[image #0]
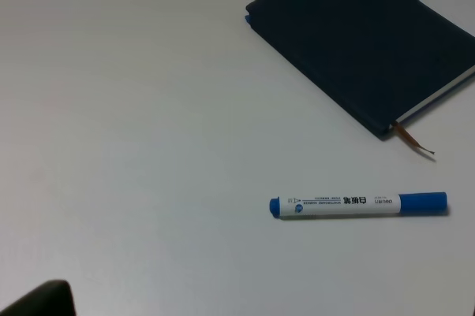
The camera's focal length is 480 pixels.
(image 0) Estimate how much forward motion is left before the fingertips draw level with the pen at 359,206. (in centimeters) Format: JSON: {"result_cm": 24.5}
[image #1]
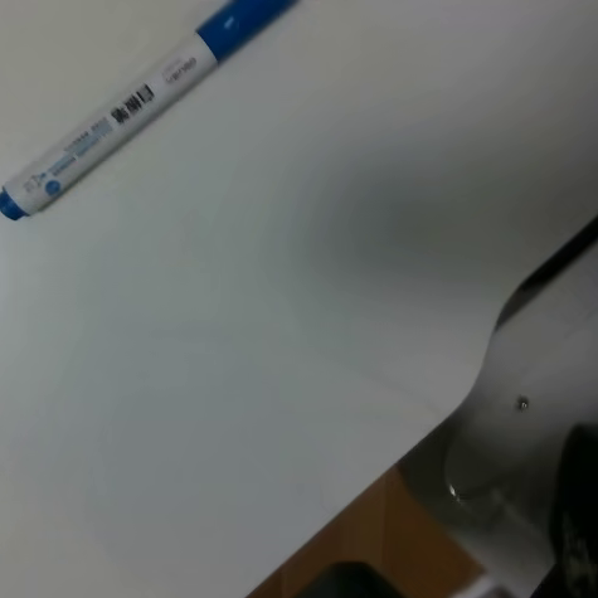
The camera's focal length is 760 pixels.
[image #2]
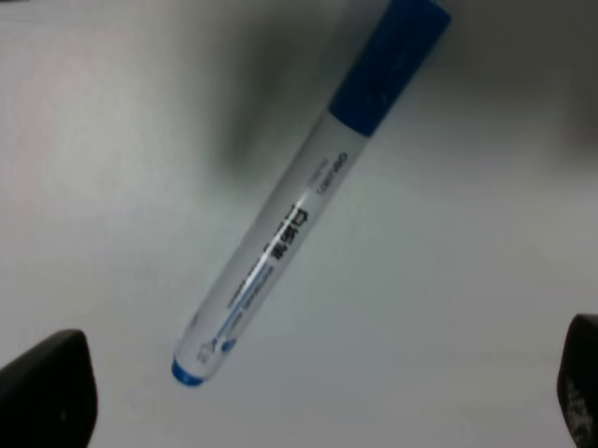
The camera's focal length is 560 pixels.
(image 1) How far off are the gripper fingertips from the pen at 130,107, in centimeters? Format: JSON {"result_cm": 20.9}
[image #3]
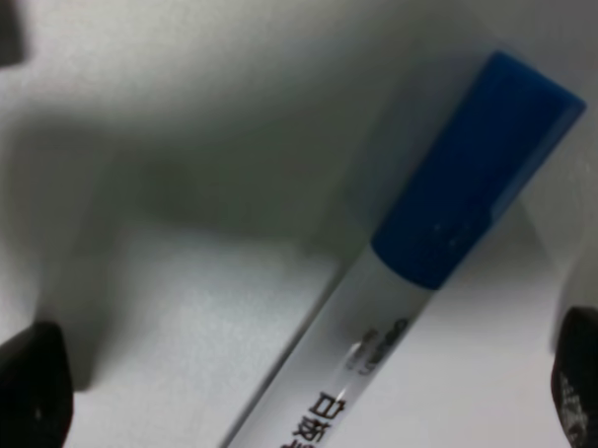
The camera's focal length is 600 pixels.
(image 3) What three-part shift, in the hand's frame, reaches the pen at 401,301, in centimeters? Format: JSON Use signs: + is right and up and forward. {"right_cm": 1.6, "up_cm": 2.2, "forward_cm": -1.3}
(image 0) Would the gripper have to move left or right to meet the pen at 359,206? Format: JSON {"result": "right"}
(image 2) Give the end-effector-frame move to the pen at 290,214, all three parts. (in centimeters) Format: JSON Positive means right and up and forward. {"right_cm": -0.7, "up_cm": 1.4, "forward_cm": 5.4}
